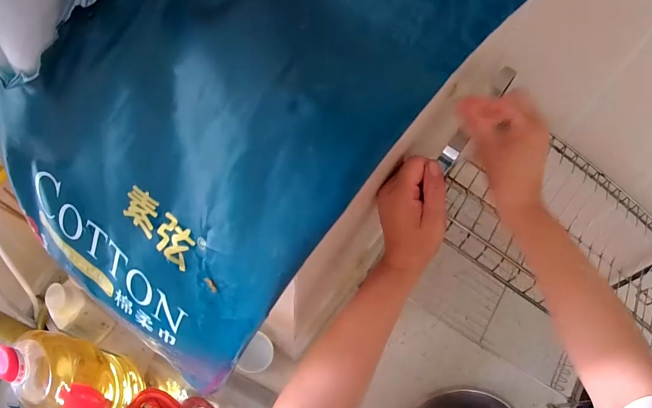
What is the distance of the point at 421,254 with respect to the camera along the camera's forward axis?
320 millimetres

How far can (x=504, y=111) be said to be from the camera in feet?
0.927

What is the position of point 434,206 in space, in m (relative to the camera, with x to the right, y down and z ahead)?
(0.094, 0.002, 0.314)

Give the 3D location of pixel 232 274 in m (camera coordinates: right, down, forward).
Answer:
(-0.021, 0.015, 0.080)

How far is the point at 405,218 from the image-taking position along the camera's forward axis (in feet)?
1.059

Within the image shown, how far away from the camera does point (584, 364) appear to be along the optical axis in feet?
0.782

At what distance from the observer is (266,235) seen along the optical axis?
7.4cm

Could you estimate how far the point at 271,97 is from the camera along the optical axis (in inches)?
2.66

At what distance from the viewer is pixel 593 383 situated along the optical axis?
0.230 metres

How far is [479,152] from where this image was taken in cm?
30.5

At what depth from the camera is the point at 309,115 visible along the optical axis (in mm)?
68

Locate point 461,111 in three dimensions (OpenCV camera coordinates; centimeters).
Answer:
(12.1, -8.7, 31.9)
